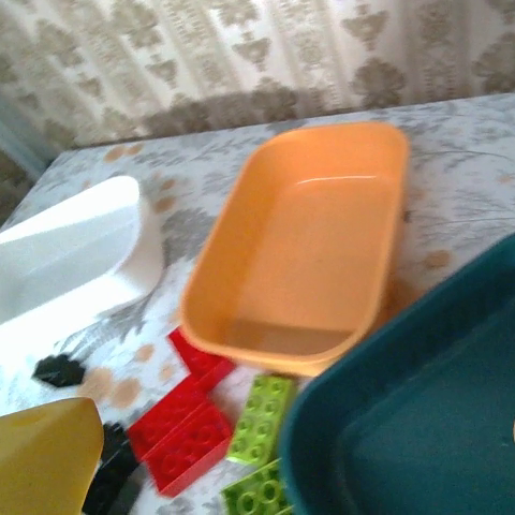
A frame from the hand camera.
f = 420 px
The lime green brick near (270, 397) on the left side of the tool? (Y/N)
Y
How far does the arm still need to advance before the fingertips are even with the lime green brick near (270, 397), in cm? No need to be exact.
17 centimetres
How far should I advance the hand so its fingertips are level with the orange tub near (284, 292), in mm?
267 millimetres
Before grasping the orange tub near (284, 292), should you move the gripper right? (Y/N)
N
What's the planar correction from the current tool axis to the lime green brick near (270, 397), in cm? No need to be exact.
left by 2 centimetres / down by 16 centimetres
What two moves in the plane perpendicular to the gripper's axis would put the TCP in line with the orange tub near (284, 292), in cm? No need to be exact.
left by 2 centimetres / down by 12 centimetres
